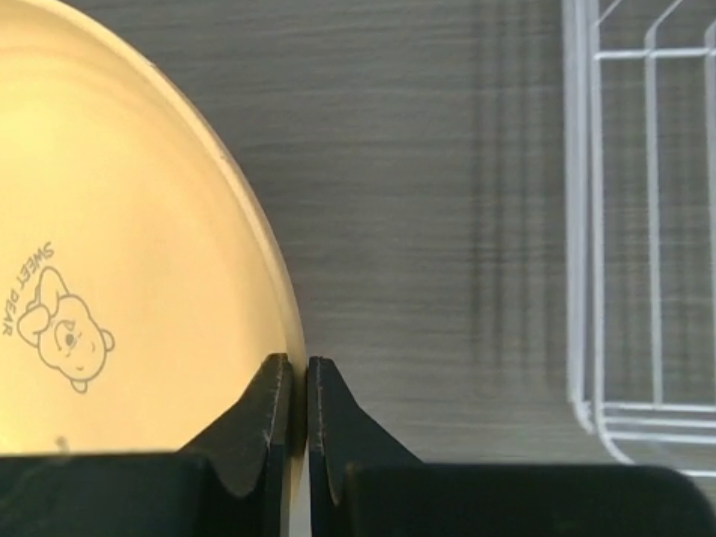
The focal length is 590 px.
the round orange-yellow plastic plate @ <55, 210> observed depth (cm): 17.8
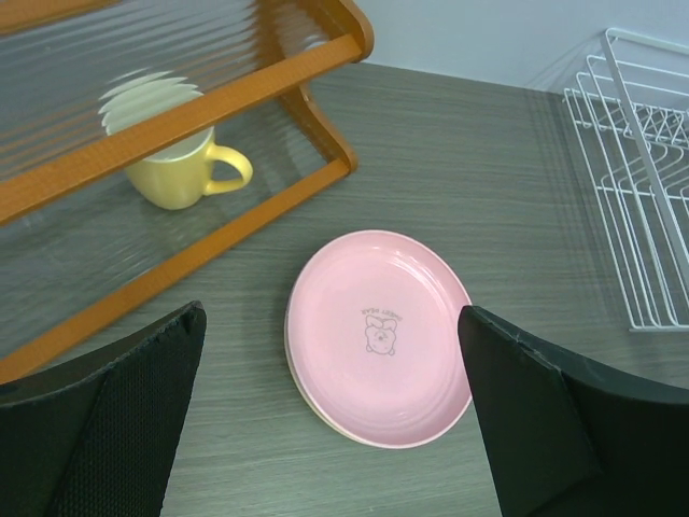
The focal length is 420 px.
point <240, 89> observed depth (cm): 30.4
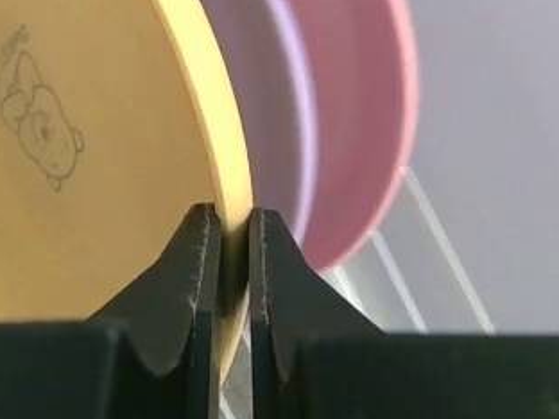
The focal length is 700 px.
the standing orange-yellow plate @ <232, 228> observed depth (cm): 12.8
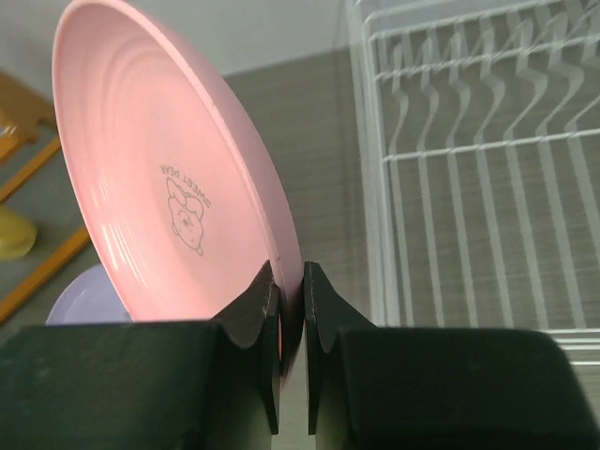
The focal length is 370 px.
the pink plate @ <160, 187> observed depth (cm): 19.2
